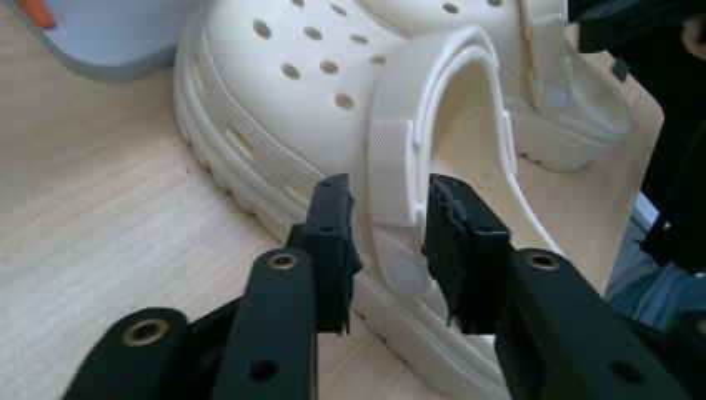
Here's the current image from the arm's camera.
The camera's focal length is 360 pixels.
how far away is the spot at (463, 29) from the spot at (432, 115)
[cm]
3.9

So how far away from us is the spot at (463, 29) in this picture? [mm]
136

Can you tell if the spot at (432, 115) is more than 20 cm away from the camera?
nope

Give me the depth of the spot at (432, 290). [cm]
13.9

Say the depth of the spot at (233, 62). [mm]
150

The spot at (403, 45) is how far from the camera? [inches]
5.6

